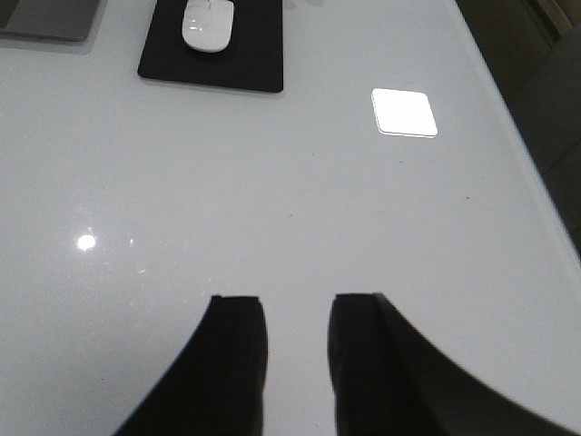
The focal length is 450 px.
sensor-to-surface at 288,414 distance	32.2 centimetres
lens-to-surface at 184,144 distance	45.2 centimetres
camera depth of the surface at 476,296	40.2 centimetres
